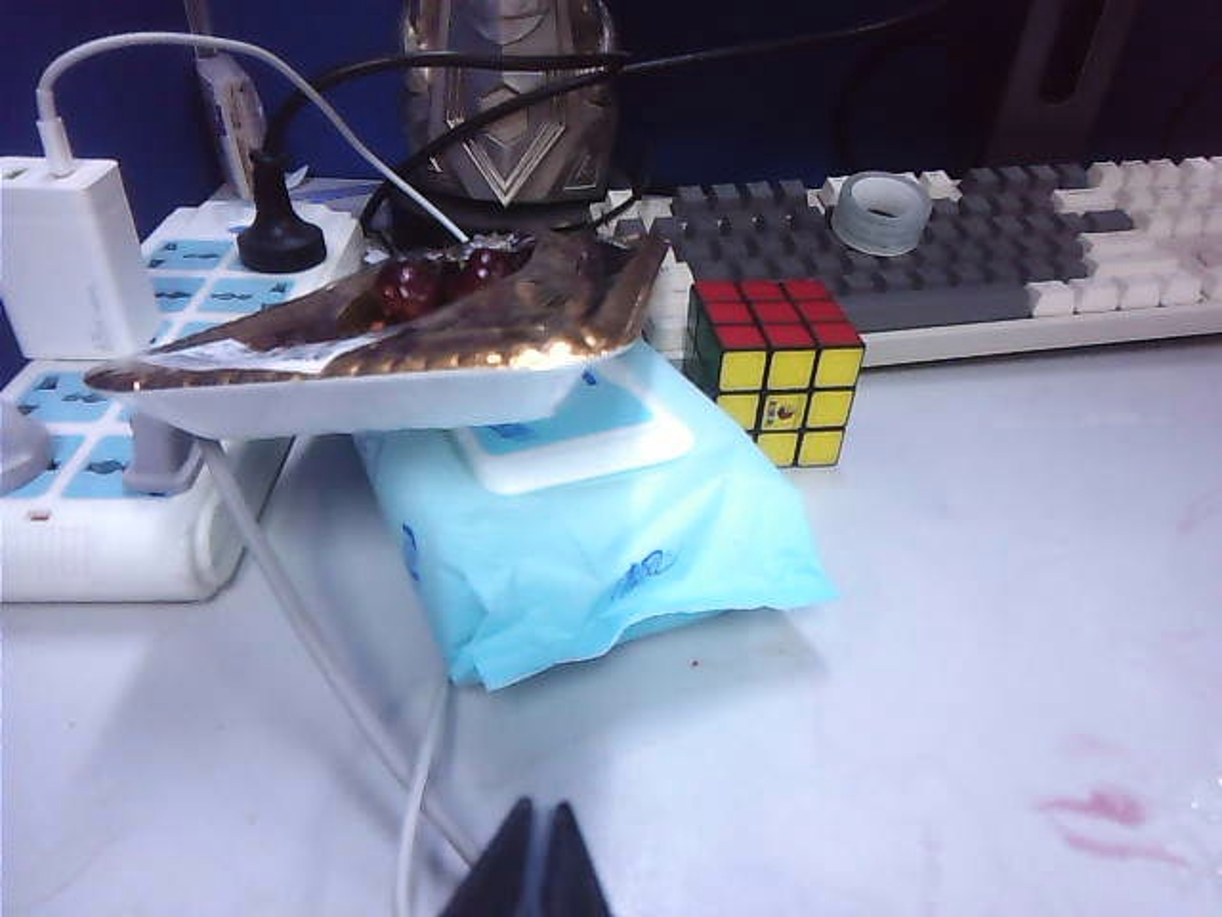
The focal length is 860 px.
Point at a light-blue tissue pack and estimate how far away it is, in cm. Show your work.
Location: (545, 577)
Opposite edges: (413, 576), (766, 460)
Size in the image = sqrt((766 - 413)**2 + (576 - 460)**2) = 372 px
True size ~ 11.4 cm
Distance from the camera = focal length * true size / size in the image = 860 * 11.4 / 372 = 26.4 cm
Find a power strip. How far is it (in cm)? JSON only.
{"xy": [86, 539], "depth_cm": 26.9}
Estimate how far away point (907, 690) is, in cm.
26.3
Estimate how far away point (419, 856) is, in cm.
21.7
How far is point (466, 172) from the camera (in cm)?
45.9
